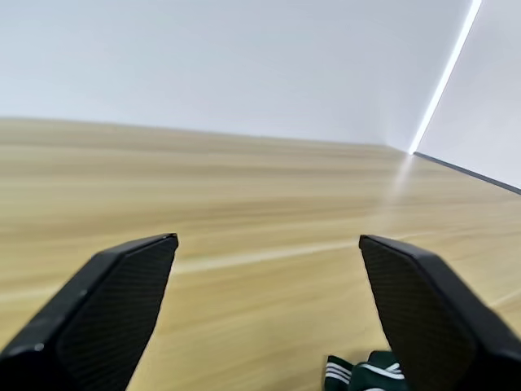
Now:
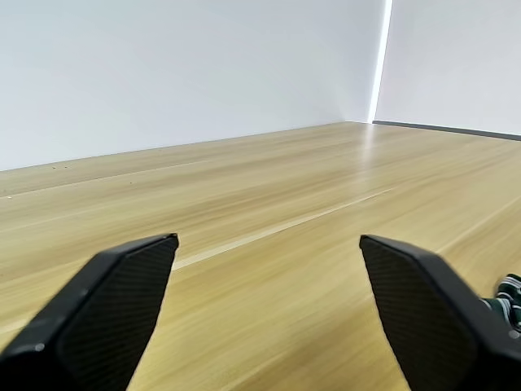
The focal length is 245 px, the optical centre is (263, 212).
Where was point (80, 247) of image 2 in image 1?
[122, 219]
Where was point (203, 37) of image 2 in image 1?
[272, 32]
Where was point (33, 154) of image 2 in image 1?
[84, 109]
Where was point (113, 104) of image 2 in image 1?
[170, 79]
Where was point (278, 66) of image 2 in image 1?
[337, 77]
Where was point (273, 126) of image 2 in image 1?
[315, 135]
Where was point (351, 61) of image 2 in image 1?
[409, 88]
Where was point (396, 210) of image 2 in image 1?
hidden
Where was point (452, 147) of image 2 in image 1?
[492, 201]
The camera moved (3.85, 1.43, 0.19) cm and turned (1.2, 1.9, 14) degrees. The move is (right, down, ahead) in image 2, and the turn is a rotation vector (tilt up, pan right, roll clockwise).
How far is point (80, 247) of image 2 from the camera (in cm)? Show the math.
Same point in image 1: (122, 219)
Lens distortion: small
Without the rotation = (122, 219) rotated by (-1.2, -1.9, -14) degrees = (117, 260)
Shift in x = 117 - 80 = 37 px
Pixels from centre = 117 - 263 = -146 px
Depth = (focal length * move right - pixels from centre * move ahead) / shift = (245 * 3.85 - (-146) * 0.19) / 37 = (943.25 - (-27.74)) / 37 = 970.99 / 37 = 26.2 cm
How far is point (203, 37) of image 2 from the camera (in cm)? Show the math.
Same point in image 1: (272, 32)
Lens distortion: small
Without the rotation = (272, 32) rotated by (-1.2, -1.9, -14) degrees = (221, 43)
Shift in x = 221 - 203 = 18 px
Pixels from centre = 221 - 263 = -42 px
Depth = (focal length * move right - pixels from centre * move ahead) / shift = (245 * 3.85 - (-42) * 0.19) / 18 = (943.25 - (-7.98)) / 18 = 951.23 / 18 = 52.8 cm
